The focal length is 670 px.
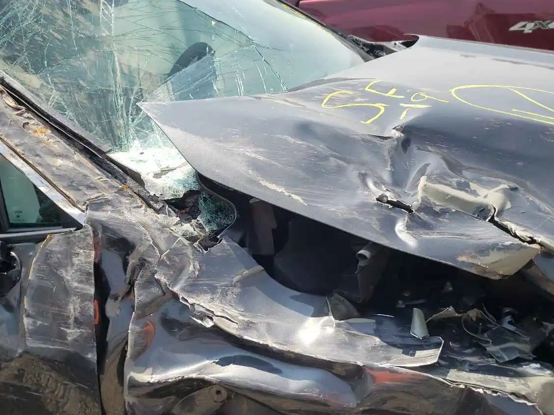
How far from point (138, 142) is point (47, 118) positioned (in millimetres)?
260

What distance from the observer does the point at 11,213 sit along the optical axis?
168 cm

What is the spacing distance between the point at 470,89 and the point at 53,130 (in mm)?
1311

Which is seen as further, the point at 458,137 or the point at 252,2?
the point at 252,2

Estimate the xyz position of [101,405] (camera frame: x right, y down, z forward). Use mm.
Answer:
(-395, 446, 1484)

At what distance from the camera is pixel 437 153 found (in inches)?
72.0

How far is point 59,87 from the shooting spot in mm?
1947

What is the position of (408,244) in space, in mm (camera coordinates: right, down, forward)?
(286, 81, 1463)

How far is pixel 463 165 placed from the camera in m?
1.79

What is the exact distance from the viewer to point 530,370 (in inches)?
53.9

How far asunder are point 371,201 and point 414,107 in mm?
555

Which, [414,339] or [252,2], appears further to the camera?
[252,2]

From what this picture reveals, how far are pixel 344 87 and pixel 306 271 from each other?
32.5 inches

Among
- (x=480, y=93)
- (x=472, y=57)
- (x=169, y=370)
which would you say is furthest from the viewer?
(x=472, y=57)

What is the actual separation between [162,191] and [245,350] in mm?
543

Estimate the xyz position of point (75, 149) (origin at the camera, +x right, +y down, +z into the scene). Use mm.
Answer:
(-530, -153, 1753)

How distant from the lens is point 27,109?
5.88 ft

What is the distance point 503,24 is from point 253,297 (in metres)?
3.40

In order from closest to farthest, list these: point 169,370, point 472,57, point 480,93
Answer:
point 169,370, point 480,93, point 472,57

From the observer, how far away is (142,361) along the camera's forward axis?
56.4 inches

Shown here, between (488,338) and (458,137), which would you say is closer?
(488,338)

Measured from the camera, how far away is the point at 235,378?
1.38 meters

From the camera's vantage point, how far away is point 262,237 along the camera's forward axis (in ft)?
5.65
